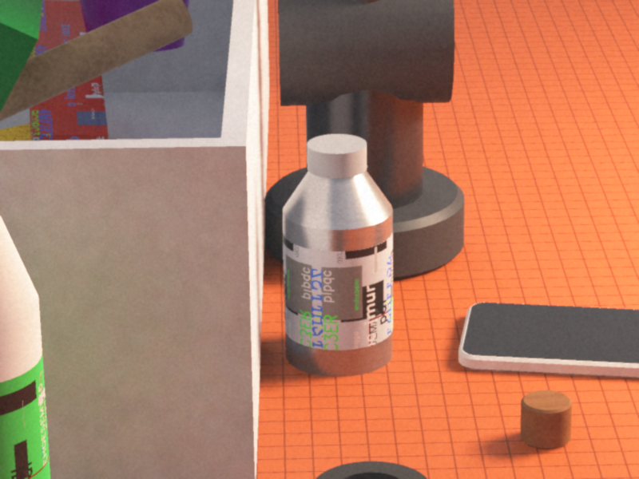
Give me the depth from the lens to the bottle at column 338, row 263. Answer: The bottle at column 338, row 263 sits about 1.135 m away.
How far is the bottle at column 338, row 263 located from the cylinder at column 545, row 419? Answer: 0.137 m or so.
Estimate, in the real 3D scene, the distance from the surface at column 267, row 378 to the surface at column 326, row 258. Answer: It comes to 0.072 m.
